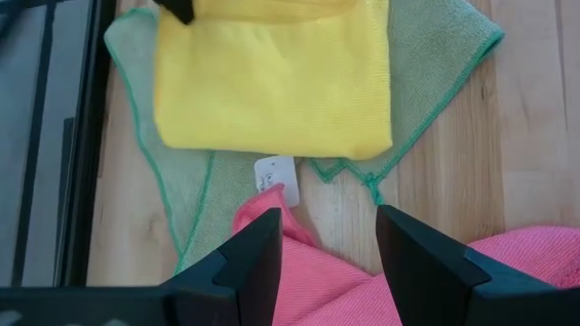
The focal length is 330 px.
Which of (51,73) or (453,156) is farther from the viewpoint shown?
(51,73)

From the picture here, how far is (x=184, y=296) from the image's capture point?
0.038 metres

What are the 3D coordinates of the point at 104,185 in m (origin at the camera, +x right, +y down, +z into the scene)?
(-0.207, 0.025, 0.372)

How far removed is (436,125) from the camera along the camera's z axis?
26.8 cm

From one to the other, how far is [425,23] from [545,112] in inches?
4.55

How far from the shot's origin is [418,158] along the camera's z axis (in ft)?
0.883

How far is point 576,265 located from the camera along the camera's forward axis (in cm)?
21.8

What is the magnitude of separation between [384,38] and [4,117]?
2.225 metres

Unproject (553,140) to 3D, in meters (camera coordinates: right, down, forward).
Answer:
(0.196, -0.016, 0.241)

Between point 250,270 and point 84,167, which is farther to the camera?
point 84,167

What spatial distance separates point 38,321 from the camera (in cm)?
3.7

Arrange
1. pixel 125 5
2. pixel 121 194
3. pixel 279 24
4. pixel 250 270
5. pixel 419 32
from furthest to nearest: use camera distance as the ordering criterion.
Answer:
pixel 125 5
pixel 121 194
pixel 279 24
pixel 419 32
pixel 250 270

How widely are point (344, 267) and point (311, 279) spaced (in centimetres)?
3.0

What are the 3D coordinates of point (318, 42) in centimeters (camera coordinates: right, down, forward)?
(2.4, -10.2, 28.0)

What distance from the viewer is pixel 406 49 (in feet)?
0.911

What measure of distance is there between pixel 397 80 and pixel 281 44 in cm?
10.4

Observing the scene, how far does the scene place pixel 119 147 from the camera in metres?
0.372

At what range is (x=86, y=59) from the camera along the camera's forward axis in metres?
0.382

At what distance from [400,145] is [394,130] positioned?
0.043ft

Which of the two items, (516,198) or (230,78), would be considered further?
(230,78)

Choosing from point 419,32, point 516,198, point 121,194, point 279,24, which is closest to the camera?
point 516,198

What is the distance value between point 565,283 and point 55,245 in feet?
1.590

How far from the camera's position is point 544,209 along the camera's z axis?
9.31 inches
